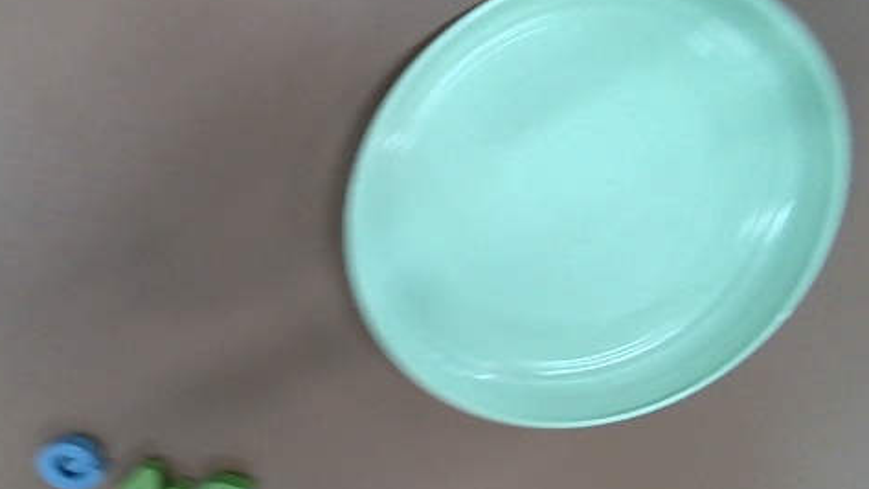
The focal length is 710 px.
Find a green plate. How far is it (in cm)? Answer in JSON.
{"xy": [599, 192], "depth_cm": 29.9}
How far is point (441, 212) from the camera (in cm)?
30.3
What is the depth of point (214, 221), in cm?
31.4
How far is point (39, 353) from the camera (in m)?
0.344
